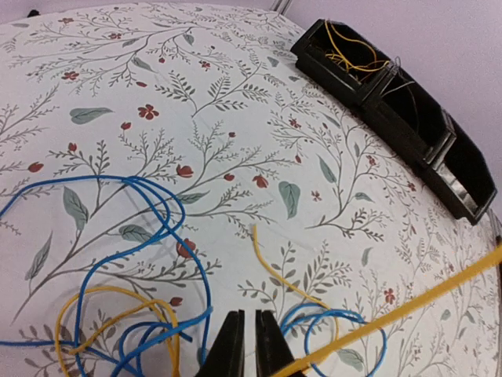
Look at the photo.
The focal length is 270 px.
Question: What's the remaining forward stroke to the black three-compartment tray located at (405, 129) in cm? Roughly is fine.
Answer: 24

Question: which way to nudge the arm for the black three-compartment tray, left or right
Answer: right

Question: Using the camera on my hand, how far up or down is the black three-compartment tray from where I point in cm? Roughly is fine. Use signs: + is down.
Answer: -2

